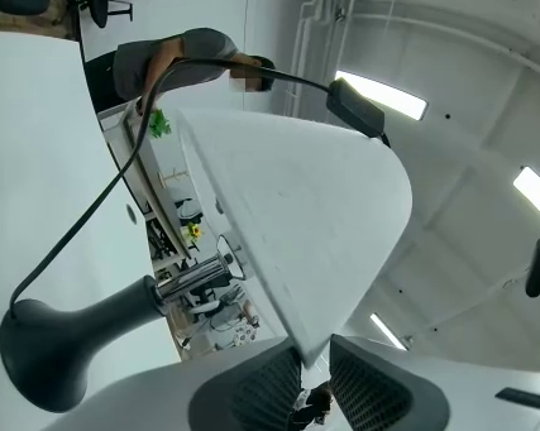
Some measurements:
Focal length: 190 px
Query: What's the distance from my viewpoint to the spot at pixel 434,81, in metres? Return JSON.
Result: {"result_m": 1.551}
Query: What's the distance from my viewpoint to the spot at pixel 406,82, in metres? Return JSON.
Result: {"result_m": 1.881}
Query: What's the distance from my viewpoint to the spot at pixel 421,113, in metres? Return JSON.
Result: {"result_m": 1.272}
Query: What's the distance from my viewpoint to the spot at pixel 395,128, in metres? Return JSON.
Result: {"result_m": 2.308}
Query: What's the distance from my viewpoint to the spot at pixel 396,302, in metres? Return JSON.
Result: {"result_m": 3.028}
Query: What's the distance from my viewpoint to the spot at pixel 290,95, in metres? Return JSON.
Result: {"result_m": 2.826}
